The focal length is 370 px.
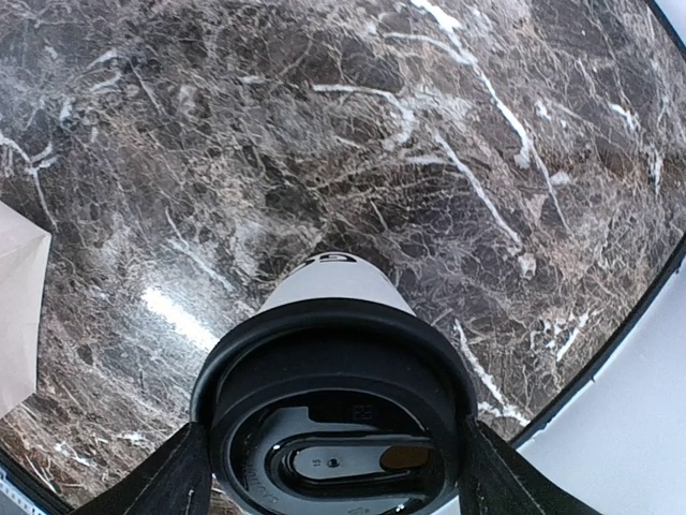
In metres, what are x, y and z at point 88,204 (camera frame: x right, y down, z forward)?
(-0.153, -0.034, 0.193)

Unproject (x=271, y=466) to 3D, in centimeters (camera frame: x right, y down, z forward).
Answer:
(-1.6, 5.4, 8.4)

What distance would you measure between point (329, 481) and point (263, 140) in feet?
0.525

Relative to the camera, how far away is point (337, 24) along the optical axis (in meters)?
0.167

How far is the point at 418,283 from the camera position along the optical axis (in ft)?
0.670

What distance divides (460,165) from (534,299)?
9.8cm

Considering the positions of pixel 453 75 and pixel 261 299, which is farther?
pixel 261 299

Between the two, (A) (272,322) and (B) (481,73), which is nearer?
(A) (272,322)

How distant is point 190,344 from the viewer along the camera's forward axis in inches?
8.50

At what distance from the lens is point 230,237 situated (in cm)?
19.8

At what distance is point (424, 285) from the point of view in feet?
0.671

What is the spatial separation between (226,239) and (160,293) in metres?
0.057

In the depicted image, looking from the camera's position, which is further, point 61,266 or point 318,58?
point 61,266

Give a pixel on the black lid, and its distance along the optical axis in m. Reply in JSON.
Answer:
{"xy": [332, 429], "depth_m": 0.083}

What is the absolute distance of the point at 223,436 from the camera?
3.22 inches

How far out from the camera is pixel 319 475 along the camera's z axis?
0.089 metres

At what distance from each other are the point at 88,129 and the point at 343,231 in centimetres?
16.9

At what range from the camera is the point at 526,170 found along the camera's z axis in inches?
7.34
